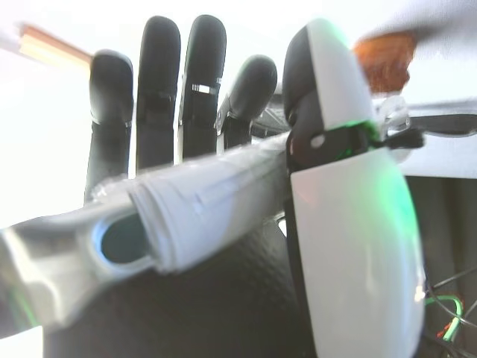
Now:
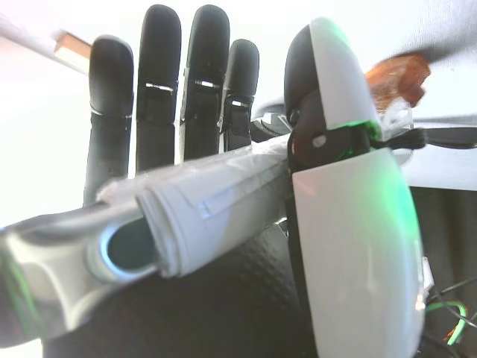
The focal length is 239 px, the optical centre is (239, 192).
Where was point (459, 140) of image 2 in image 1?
[454, 127]
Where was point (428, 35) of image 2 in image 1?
[413, 13]
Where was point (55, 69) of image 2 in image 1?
[32, 68]
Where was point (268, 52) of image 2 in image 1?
[245, 40]
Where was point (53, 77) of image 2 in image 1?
[31, 77]
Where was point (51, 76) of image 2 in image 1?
[29, 75]
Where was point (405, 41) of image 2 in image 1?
[389, 21]
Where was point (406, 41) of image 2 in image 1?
[390, 21]
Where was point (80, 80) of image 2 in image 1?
[59, 79]
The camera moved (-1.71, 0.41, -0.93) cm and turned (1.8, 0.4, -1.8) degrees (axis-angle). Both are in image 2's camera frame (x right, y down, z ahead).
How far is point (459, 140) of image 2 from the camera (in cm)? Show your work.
Same point in image 1: (454, 127)
Lens distortion: too large to triangulate
Estimated depth ≈ 21.7 cm
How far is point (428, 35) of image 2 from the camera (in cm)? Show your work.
Same point in image 1: (413, 13)
Lens distortion: too large to triangulate
Estimated depth ≈ 14.0 cm
